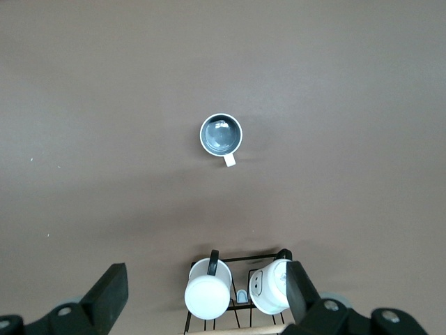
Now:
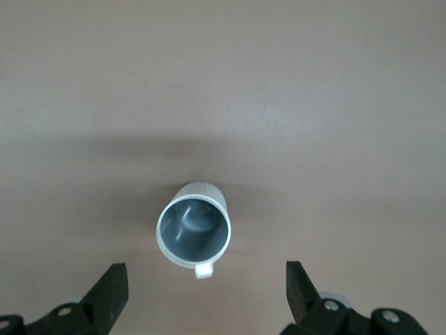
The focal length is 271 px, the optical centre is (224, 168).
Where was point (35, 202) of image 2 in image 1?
[121, 146]
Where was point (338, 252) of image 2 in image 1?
[317, 149]
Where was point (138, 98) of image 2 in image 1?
[175, 70]
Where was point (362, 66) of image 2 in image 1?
[310, 26]
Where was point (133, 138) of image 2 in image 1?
[176, 95]
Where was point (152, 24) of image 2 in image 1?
[178, 23]
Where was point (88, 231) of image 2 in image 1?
[156, 160]
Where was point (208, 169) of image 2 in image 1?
[225, 108]
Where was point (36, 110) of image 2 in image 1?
[115, 88]
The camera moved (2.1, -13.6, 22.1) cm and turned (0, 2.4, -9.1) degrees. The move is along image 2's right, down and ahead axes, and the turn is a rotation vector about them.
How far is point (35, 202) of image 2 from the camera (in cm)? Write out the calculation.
Match in image 1: (121, 146)
Lens distortion: small
Without the rotation = (121, 146) rotated by (0, -2.4, 9.1) degrees = (113, 128)
Disparity in x = 113 − 35 = 78 px
Pixels from centre = 113 − 224 = -111 px
Depth = (focal length × move right − pixels from centre × move ahead) ÷ disparity = (271 × 2.1 − (-111) × 22.1) ÷ 78 = (569.1 − (-2453.1)) ÷ 78 = 3022.2 ÷ 78 = 38.7 cm
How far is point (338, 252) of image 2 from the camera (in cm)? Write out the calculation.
Match in image 1: (317, 149)
Lens distortion: small
Without the rotation = (317, 149) rotated by (0, -2.4, 9.1) degrees = (306, 163)
Disparity in y = 163 − 252 = -89 px
Pixels from centre = 163 − 168 = -5 px
Depth = (focal length × move down − pixels from centre × move ahead) ÷ disparity = (271 × (-13.6) − (-5) × 22.1) ÷ (-89) = (-3685.6 − (-110.5)) ÷ (-89) = -3575.1 ÷ (-89) = 40.2 cm
